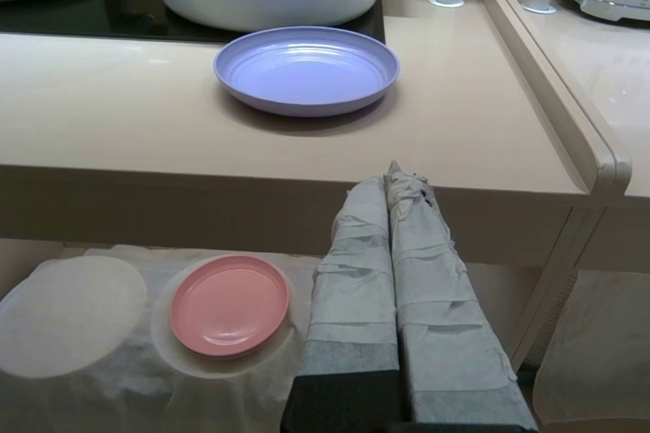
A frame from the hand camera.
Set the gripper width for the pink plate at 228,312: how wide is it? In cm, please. ~18.7 centimeters
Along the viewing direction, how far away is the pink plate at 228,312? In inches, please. ~29.9 inches
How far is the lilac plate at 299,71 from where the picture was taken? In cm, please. ~52.4 centimeters
